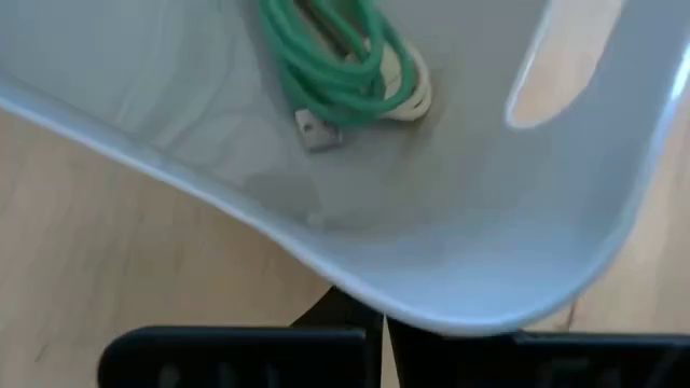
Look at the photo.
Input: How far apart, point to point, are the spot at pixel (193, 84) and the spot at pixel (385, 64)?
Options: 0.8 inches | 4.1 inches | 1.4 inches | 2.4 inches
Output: 2.4 inches
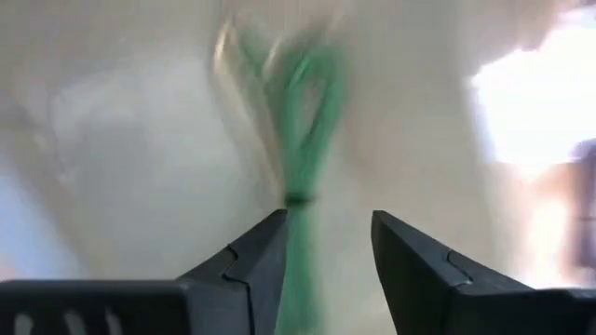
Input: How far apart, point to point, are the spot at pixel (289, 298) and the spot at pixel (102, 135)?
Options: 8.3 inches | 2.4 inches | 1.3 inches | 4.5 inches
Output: 4.5 inches
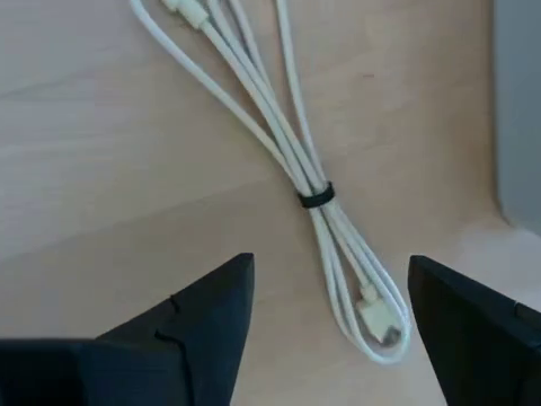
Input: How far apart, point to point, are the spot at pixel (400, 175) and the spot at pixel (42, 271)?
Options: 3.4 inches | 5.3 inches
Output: 5.3 inches
